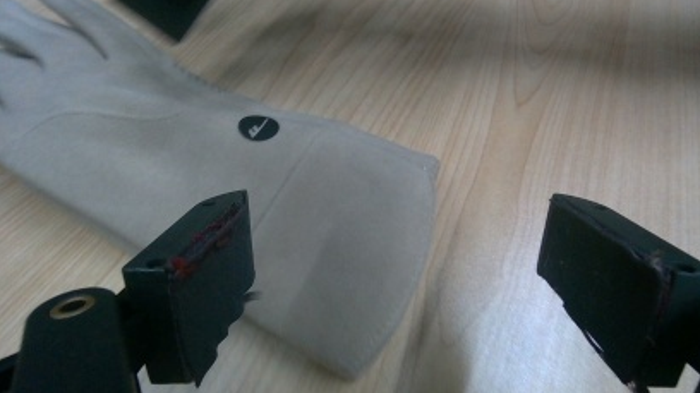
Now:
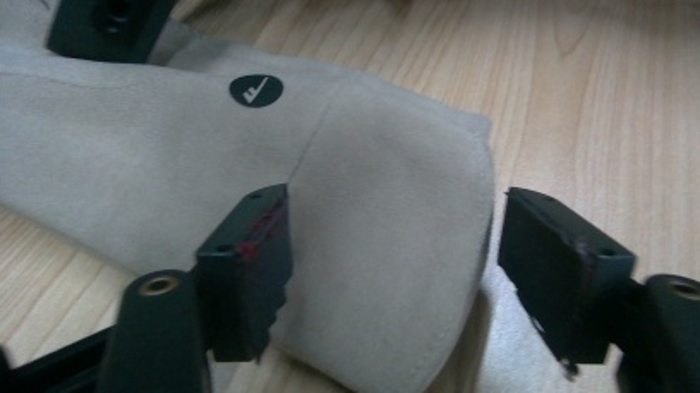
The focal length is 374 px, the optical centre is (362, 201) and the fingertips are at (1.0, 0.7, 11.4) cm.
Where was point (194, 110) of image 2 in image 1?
[211, 140]
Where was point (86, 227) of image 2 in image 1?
[131, 227]
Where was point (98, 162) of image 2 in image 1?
[139, 177]
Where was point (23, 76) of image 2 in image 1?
[85, 114]
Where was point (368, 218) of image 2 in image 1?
[335, 226]
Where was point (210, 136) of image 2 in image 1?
[221, 161]
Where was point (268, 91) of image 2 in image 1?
[267, 130]
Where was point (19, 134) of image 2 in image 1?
[84, 157]
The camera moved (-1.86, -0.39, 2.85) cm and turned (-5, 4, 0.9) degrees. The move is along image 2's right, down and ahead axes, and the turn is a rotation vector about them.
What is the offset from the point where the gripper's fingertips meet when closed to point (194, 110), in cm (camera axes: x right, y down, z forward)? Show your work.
Same point in image 1: (211, 140)
Lens distortion: small
Without the rotation = (211, 140) rotated by (5, -4, -0.9) degrees = (175, 106)
Disparity in x = 175 - 194 = -19 px
Pixels from centre = 175 - 362 = -187 px
Depth = (focal length * move right - pixels from centre * move ahead) / disparity = (374 * (-1.86) - (-187) * 2.85) / (-19) = (-695.64 - (-532.95)) / (-19) = -162.69 / (-19) = 8.6 cm
Right of the camera = (x - centre x) * depth / focal length = (194 - 362) * 8.6 / 374 = -3.9 cm
Down from the camera = (y - centre y) * depth / focal length = (110 - 201) * 8.6 / 374 = -2.1 cm
Offset = (right, down, depth) - fingertips = (-3.9, -2.1, 8.6) - (1.0, 0.7, 11.4) = (-4.9, -2.8, -2.8) cm
Between the fingers? no
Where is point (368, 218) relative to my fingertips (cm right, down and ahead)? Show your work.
Same point in image 1: (335, 226)
Lens distortion: small
Without the rotation = (335, 226) rotated by (5, -4, -0.9) degrees = (309, 194)
Disparity in x = 309 - 368 = -59 px
Pixels from centre = 309 - 362 = -53 px
Depth = (focal length * move right - pixels from centre * move ahead) / disparity = (374 * (-1.86) - (-53) * 2.85) / (-59) = (-695.64 - (-151.05)) / (-59) = -544.59 / (-59) = 9.2 cm
Right of the camera = (x - centre x) * depth / focal length = (368 - 362) * 9.2 / 374 = 0.1 cm
Down from the camera = (y - centre y) * depth / focal length = (218 - 201) * 9.2 / 374 = 0.4 cm
Offset = (right, down, depth) - fingertips = (0.1, 0.4, 9.2) - (1.0, 0.7, 11.4) = (-0.9, -0.3, -2.2) cm
Between the fingers? yes
